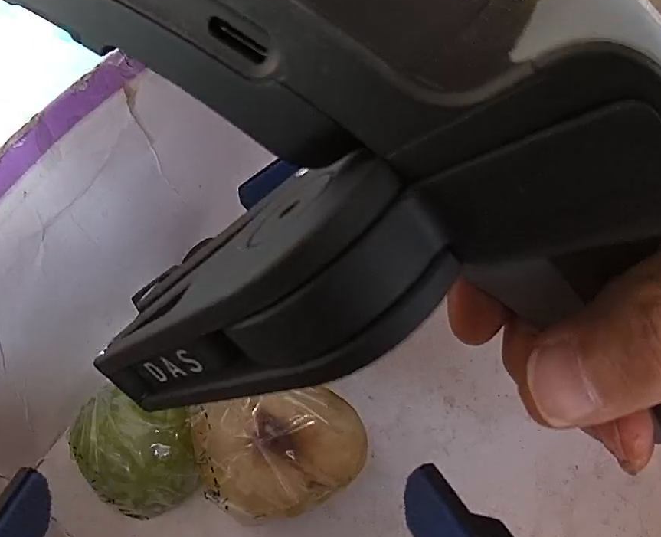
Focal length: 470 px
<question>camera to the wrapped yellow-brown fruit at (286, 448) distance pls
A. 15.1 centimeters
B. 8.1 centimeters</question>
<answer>A.</answer>
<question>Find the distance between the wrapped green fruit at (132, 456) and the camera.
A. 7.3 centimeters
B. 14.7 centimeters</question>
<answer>B.</answer>
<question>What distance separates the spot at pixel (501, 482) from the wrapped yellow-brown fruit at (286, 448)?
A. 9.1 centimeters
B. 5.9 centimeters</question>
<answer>A.</answer>
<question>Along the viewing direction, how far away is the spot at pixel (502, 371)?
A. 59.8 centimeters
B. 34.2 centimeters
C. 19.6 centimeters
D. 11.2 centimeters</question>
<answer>C.</answer>
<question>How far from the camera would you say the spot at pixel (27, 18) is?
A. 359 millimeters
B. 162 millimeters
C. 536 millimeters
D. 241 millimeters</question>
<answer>D.</answer>
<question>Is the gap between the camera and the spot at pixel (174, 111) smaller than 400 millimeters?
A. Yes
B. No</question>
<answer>A.</answer>
